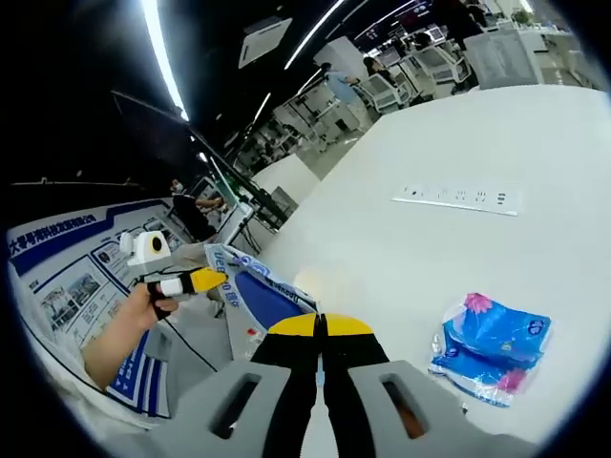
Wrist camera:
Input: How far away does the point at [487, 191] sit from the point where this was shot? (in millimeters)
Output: 256 millimeters
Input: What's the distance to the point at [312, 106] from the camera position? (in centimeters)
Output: 476.5 centimeters
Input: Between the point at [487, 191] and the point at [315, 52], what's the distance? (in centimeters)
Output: 559.4 centimeters
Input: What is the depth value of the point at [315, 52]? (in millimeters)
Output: 3785 millimeters
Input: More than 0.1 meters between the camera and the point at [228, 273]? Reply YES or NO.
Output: YES
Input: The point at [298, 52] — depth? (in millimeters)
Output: 3492 millimeters
